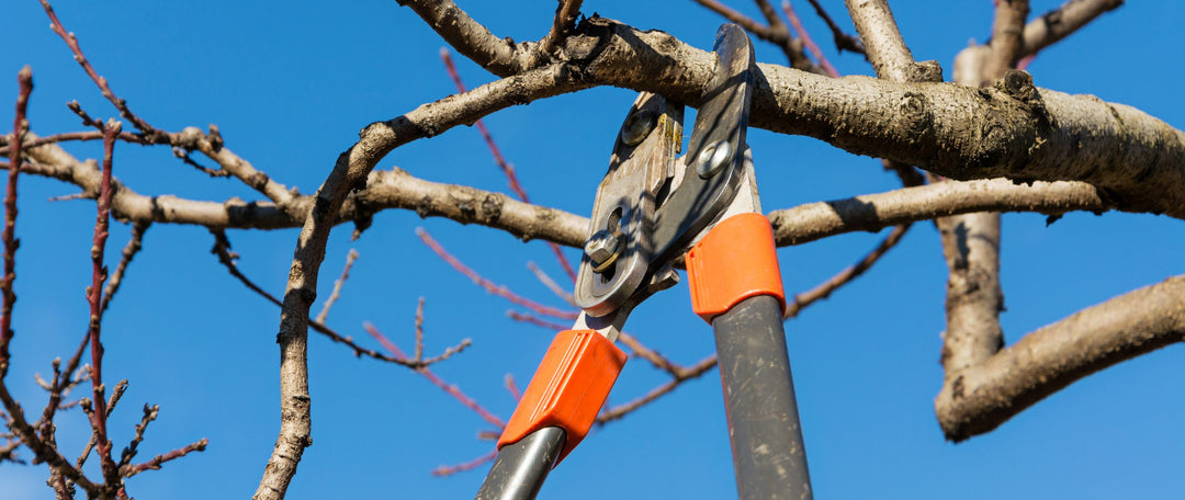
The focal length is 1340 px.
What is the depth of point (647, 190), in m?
0.56
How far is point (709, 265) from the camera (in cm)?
51.5
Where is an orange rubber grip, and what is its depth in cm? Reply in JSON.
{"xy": [566, 387], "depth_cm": 52.4}
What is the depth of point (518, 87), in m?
0.54
